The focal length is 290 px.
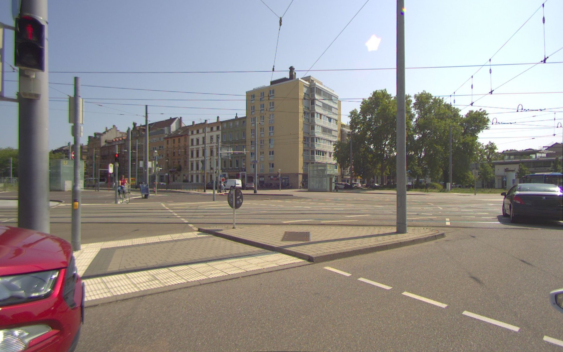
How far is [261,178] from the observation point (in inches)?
2667

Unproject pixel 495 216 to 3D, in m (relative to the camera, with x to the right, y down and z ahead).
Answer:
(8.32, 1.44, 11.32)

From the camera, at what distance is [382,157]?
5818 centimetres

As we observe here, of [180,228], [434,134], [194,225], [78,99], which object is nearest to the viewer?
[78,99]

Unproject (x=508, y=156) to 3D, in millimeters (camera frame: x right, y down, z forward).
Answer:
(59872, -5575, 76799)

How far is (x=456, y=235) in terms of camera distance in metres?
7.50

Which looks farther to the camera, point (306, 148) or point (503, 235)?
point (306, 148)

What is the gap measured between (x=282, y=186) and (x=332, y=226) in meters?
54.9

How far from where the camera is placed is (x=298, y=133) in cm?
6188

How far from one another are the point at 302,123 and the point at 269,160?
10978 millimetres

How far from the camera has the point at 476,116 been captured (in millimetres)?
62722

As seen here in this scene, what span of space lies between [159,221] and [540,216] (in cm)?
1268

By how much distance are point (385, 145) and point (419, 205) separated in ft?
143

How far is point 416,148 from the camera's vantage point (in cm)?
5884

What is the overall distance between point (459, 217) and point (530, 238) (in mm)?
3838

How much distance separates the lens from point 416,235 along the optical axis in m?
6.95

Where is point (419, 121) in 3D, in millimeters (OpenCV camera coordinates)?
(26224, -10433, 55841)

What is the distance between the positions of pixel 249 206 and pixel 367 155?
52346 millimetres

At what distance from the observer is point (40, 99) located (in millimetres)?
3686

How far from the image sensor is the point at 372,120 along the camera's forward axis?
5814cm

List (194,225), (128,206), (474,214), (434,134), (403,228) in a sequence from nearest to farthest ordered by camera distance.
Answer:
(403,228)
(194,225)
(474,214)
(128,206)
(434,134)

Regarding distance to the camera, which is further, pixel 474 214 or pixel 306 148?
pixel 306 148

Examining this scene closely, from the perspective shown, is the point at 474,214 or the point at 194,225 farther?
the point at 474,214
